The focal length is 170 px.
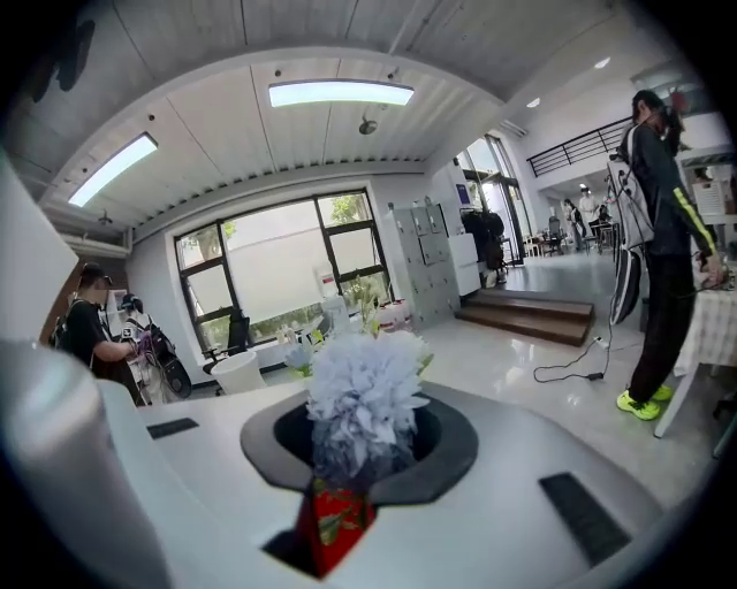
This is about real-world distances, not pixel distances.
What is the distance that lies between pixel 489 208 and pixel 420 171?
2020mm

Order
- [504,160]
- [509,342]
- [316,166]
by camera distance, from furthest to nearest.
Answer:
[504,160] > [316,166] > [509,342]

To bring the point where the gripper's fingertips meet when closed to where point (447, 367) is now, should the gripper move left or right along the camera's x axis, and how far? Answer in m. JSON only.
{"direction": "right", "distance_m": 0.848}

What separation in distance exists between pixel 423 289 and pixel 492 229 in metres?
1.75

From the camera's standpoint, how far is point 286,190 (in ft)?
7.79

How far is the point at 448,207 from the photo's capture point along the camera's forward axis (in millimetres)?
3064

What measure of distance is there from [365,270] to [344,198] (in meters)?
1.39

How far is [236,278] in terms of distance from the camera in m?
2.52

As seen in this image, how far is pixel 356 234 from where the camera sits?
306.5 centimetres

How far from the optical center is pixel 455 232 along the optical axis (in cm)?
303.1

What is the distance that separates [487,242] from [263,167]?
3.82m

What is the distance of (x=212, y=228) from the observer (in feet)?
7.64

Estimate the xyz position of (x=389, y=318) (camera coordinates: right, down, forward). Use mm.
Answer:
(387, 427, 2638)

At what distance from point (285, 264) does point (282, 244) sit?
0.33m

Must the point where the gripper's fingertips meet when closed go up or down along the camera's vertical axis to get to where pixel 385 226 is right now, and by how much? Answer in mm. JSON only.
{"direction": "up", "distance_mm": 1095}

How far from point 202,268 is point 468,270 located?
179.23 inches

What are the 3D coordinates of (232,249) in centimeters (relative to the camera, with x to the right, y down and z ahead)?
(-222.1, -69.4, 247.7)

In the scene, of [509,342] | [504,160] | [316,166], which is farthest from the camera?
[504,160]

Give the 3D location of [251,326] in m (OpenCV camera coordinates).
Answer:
(-1.936, 0.616, 2.660)

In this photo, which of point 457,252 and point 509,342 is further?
point 457,252

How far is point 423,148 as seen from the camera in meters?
2.43

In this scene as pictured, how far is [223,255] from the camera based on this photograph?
2394mm

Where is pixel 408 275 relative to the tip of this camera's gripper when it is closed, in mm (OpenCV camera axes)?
(641, -269, 2377)

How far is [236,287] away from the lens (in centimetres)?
253.1

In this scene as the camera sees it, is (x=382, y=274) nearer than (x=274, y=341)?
No

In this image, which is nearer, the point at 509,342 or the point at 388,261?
the point at 509,342

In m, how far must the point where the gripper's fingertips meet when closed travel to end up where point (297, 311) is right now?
3.01
